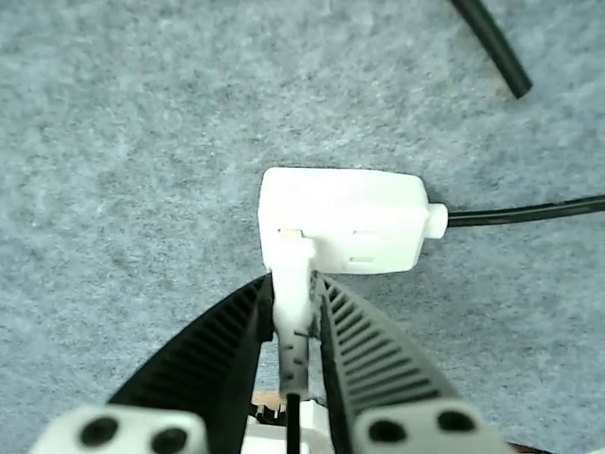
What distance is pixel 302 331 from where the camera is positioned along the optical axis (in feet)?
0.393

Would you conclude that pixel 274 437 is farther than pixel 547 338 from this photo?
Yes

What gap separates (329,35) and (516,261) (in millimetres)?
105

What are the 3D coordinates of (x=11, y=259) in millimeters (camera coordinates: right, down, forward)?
(-117, 13, 173)

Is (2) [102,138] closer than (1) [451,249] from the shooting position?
Yes

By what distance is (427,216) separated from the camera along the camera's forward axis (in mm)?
122

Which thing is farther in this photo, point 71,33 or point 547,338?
point 547,338

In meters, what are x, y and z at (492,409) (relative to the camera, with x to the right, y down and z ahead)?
(0.107, 0.103, 0.242)

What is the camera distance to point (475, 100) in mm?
111

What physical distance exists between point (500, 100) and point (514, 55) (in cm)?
1.3

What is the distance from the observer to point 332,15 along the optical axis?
0.099 meters

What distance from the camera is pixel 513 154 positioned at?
12.2 cm

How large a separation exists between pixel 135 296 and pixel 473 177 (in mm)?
143

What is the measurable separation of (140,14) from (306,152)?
0.178ft

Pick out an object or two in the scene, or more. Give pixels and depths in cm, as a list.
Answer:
- socket block (359, 214): 12.0 cm
- plug (292, 323): 12.0 cm

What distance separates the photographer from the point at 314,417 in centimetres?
23.5

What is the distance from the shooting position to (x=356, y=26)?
0.100 meters

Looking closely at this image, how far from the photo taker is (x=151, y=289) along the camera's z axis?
0.596 feet
